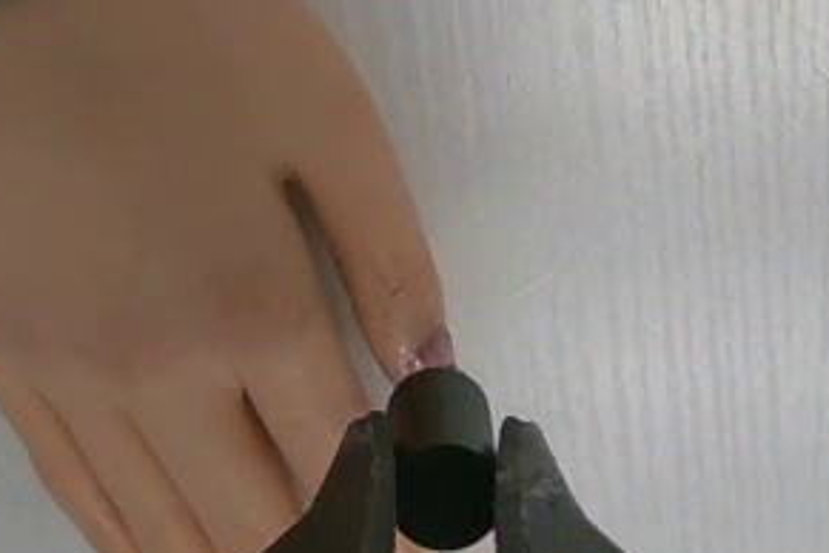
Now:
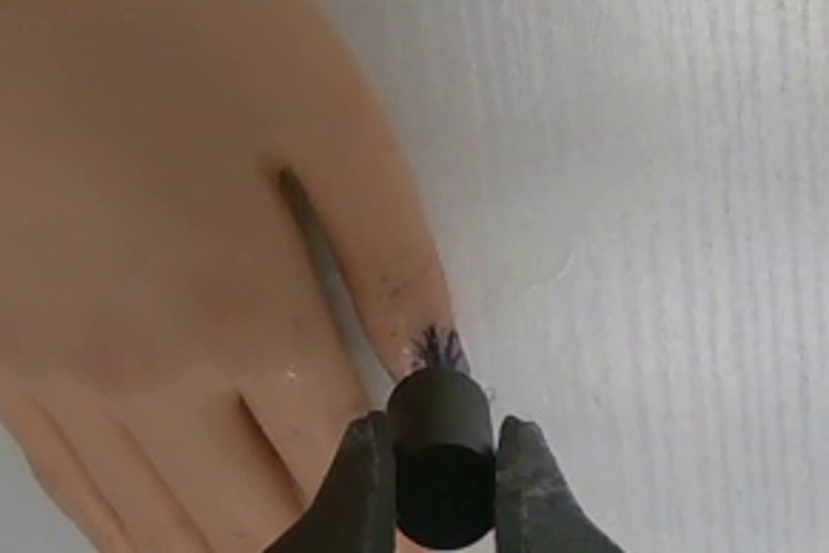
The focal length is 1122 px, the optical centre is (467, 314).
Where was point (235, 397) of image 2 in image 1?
[239, 393]
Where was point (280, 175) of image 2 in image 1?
[287, 181]
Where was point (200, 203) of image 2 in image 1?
[214, 204]
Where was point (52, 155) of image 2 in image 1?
[75, 157]
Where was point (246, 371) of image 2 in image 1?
[250, 367]
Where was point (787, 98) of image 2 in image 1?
[756, 112]
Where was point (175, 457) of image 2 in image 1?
[180, 452]
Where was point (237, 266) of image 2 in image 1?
[247, 265]
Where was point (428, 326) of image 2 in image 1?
[423, 327]
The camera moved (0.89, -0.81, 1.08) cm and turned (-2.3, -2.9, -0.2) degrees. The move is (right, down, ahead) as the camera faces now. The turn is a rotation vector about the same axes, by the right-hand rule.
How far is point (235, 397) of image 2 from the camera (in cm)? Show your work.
Match in image 1: (239, 393)
Lens distortion: small
Without the rotation = (239, 393) rotated by (2.3, 2.9, 0.2) degrees = (298, 347)
Shift in x = 298 - 235 = 63 px
Pixels from centre = 298 - 467 = -169 px
Depth = (focal length · move right - pixels from centre · move ahead) / shift = (1122 · 0.89 - (-169) · 1.08) / 63 = (998.58 - (-182.52)) / 63 = 1181.1 / 63 = 18.7 cm
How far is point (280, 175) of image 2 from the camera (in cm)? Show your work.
Match in image 1: (287, 181)
Lens distortion: small
Without the rotation = (287, 181) rotated by (2.3, 2.9, 0.2) degrees = (345, 136)
Shift in x = 345 - 280 = 65 px
Pixels from centre = 345 - 467 = -122 px
Depth = (focal length · move right - pixels from centre · move ahead) / shift = (1122 · 0.89 - (-122) · 1.08) / 65 = (998.58 - (-131.76)) / 65 = 1130.34 / 65 = 17.4 cm
